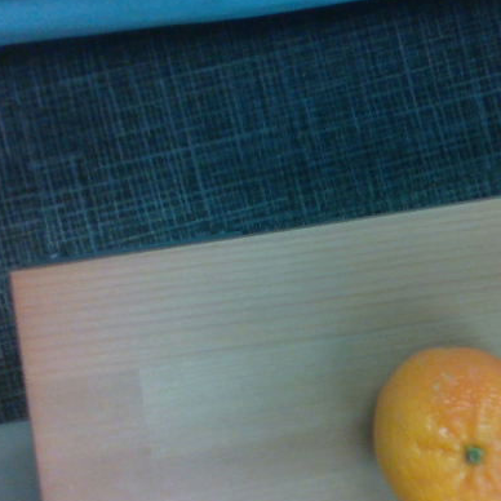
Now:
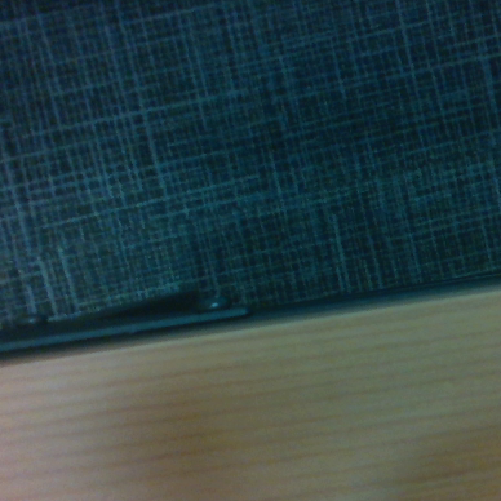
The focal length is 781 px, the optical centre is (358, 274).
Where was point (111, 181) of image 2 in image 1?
[165, 205]
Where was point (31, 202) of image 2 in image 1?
[99, 223]
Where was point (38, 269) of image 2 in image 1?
hidden
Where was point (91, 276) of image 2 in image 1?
hidden
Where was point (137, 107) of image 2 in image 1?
[186, 144]
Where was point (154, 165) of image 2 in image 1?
[200, 191]
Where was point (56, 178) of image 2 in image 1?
[119, 203]
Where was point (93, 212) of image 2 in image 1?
[150, 231]
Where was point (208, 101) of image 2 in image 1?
[244, 137]
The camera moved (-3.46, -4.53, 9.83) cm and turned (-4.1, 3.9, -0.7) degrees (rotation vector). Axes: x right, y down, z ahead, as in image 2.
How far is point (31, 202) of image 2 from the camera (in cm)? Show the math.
In image 1: (99, 223)
Lens distortion: small
Without the rotation = (99, 223) rotated by (4.1, -3.9, 0.7) degrees = (37, 161)
Parallax in y = 161 - 202 = -41 px
Pixels from centre = 161 - 274 = -113 px
Depth = (focal length × move down - pixels from centre × move ahead) / parallax = (781 × (-4.53) - (-113) × 9.83) / (-41) = (-3537.93 - (-1110.79)) / (-41) = -2427.14 / (-41) = 59.2 cm
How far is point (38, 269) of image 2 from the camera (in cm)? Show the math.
In image 1: hidden, so can't triangulate
Depth by eye ≈ 59.7 cm
